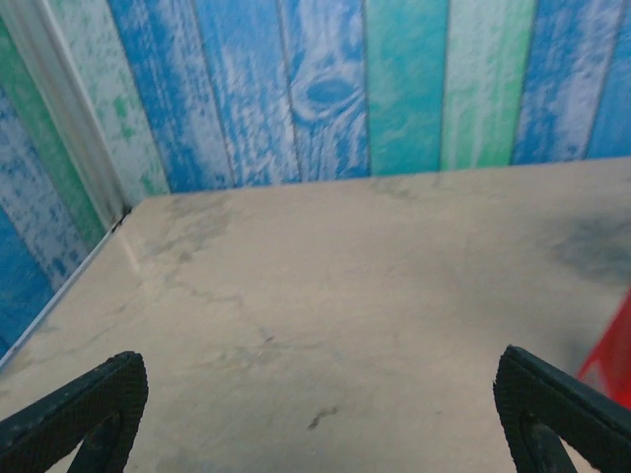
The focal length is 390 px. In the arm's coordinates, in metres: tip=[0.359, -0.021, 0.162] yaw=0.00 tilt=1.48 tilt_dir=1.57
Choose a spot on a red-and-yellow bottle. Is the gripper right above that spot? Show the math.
Red-and-yellow bottle: at (613, 350)
Going straight down, the gripper lands: below the image
Gap right in the image ≈ 0.148 m
Gap up in the image ≈ 0.076 m
Image right, in the arm's axes = (cos(yaw), sin(yaw)) = (cos(0.00), sin(0.00)) = (1.000, 0.000)
Image up, in the arm's axes = (-sin(yaw), cos(yaw)) = (0.000, 1.000)
Move = gap right · image right + gap up · image up = 0.148 · (1.000, 0.000) + 0.076 · (0.000, 1.000) = (0.148, 0.076) m
New position = tip + move = (0.359, -0.021) + (0.148, 0.076) = (0.507, 0.055) m
Length of the move = √(0.148² + 0.076²) = 0.166 m
Lined up (within 0.02 m)? 0.166 ≥ 0.02, so no
